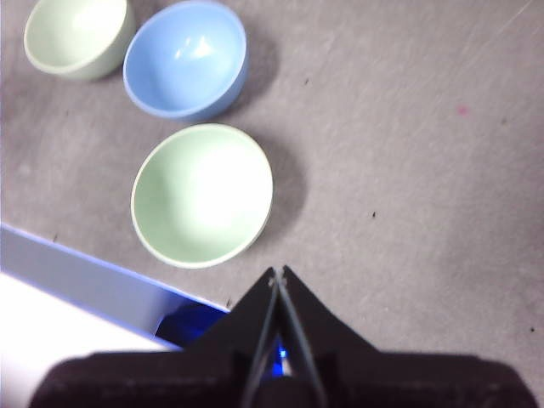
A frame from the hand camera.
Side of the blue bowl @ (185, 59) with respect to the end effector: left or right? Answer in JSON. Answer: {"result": "left"}
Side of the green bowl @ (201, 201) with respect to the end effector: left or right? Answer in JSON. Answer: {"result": "left"}
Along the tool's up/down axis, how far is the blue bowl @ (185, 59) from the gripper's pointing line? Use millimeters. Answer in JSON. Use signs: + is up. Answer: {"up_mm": 66}
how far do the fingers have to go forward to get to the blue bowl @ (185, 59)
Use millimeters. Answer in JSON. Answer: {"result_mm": 370}
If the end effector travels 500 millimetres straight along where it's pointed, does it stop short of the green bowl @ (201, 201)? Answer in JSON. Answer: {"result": false}
